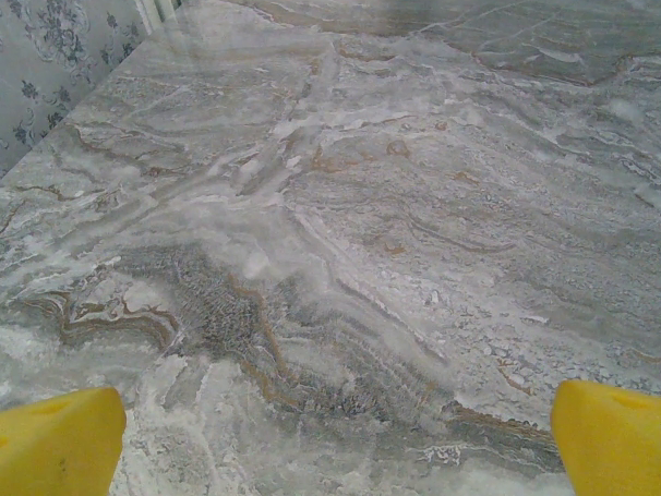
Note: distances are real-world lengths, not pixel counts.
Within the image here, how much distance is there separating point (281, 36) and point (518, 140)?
0.709ft

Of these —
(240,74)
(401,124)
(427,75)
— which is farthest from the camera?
(240,74)

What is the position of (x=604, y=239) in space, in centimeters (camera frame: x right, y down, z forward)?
(12.7, -0.4, 19.7)

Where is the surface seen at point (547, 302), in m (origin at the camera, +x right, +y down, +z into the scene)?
(0.091, 0.023, 0.179)

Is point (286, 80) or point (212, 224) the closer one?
point (212, 224)

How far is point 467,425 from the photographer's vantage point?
5.93 inches

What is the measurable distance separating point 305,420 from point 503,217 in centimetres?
13.4

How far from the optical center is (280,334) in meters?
0.179

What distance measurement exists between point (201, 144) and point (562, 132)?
0.217 m

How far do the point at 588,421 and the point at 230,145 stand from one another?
235 millimetres

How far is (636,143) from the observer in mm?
237

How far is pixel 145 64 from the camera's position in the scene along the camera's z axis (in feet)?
1.119

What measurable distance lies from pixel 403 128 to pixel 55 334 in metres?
0.214

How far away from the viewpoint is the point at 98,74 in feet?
1.207

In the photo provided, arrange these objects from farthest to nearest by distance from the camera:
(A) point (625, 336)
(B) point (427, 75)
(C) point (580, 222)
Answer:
1. (B) point (427, 75)
2. (C) point (580, 222)
3. (A) point (625, 336)

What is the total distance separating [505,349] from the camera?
16.7 centimetres

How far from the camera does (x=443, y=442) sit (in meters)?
0.148

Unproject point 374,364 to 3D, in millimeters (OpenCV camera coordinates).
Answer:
(17, 46, 167)

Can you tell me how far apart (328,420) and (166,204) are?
14.8cm

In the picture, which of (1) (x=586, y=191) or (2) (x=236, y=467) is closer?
(2) (x=236, y=467)

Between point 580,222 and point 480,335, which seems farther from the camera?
point 580,222

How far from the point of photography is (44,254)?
0.218m

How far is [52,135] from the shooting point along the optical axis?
0.287m
